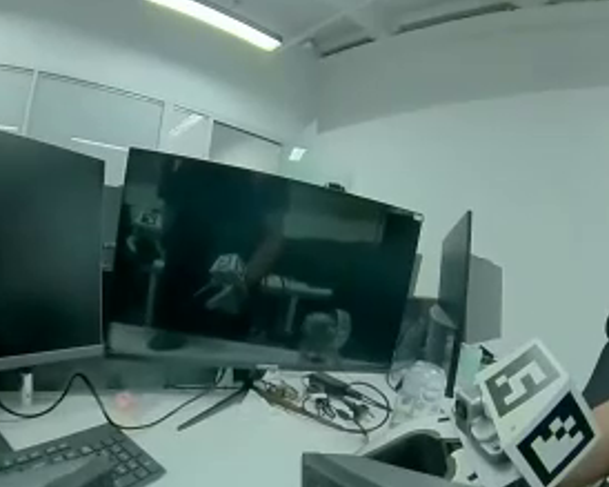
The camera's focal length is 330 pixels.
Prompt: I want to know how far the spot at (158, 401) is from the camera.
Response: It's about 0.56 meters away.

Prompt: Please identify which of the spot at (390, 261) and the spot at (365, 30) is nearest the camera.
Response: Looks like the spot at (390, 261).

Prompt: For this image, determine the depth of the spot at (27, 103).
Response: It's roughly 2.10 meters from the lens.

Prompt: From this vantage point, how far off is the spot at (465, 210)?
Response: 2.76 meters or so.

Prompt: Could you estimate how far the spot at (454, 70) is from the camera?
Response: Somewhere near 3.00 meters.

